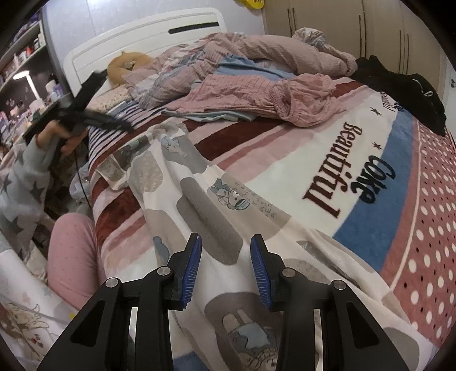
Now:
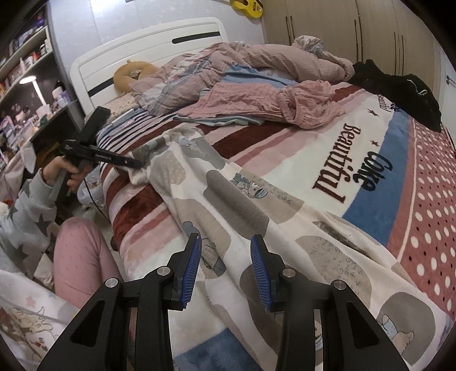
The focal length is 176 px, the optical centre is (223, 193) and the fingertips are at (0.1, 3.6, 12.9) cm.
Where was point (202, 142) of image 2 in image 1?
[185, 141]
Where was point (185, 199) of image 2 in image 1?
[157, 210]
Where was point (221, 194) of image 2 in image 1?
[194, 207]
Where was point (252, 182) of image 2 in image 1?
[234, 190]
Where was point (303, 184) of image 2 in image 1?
[292, 193]
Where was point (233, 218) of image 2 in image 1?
[205, 236]
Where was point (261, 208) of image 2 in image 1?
[241, 222]
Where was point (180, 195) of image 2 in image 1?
[152, 205]
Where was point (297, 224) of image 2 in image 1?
[280, 243]
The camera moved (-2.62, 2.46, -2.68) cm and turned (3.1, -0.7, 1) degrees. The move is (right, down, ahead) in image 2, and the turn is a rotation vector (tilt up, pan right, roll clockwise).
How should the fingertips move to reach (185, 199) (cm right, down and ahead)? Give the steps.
In image 1: (157, 210)
Lens distortion: small
Without the rotation = (157, 210) rotated by (-3.1, 0.7, -1) degrees = (159, 221)
Shift in x = 159 - 185 = -26 px
Pixels from centre = 159 - 223 = -64 px
Depth = (focal length · move right - pixels from centre · move ahead) / shift = (176 · (-2.62) - (-64) · (-2.68)) / (-26) = (-461.12 - 171.52) / (-26) = -632.64 / (-26) = 24.3 cm
Right of the camera = (x - centre x) · depth / focal length = (185 - 223) · 24.3 / 176 = -5.2 cm
Down from the camera = (y - centre y) · depth / focal length = (199 - 193) · 24.3 / 176 = 0.8 cm
From the fingertips = (right, down, depth) - fingertips = (-5.2, 0.8, 24.3) - (0.1, 3.6, 12.9) = (-5.3, -2.8, 11.4) cm
Between the fingers? no
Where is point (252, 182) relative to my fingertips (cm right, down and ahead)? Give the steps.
In image 1: (234, 190)
Lens distortion: small
Without the rotation = (234, 190) rotated by (-3.1, 0.7, -1) degrees = (236, 199)
Shift in y = 199 - 182 = 17 px
Pixels from centre = 199 - 193 = 6 px
Depth = (focal length · move down - pixels from centre · move ahead) / shift = (176 · 2.46 - 6 · (-2.68)) / 17 = (432.96 - (-16.08)) / 17 = 449.04 / 17 = 26.4 cm
Right of the camera ≈ 4.4 cm
Down from the camera ≈ -1.8 cm
From the fingertips = (right, down, depth) - fingertips = (4.4, -1.8, 26.4) - (0.1, 3.6, 12.9) = (4.3, -5.4, 13.5) cm
Between the fingers? no
